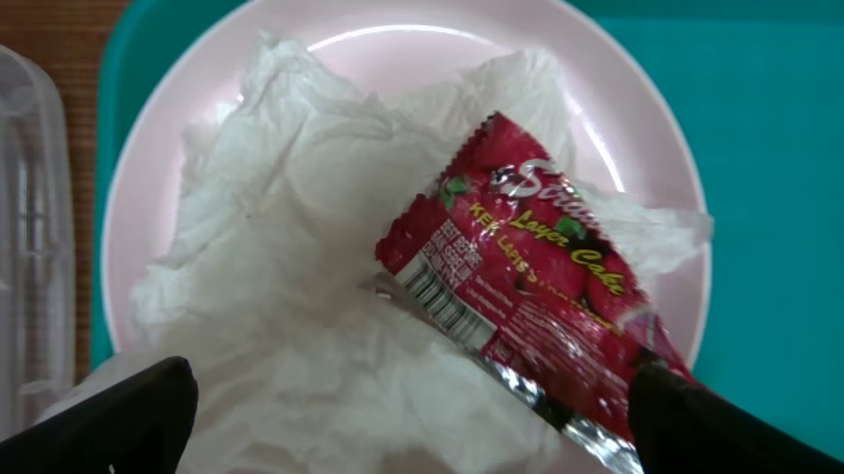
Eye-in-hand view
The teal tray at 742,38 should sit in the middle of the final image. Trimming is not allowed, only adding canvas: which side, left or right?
right
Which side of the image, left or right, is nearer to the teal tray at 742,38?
right
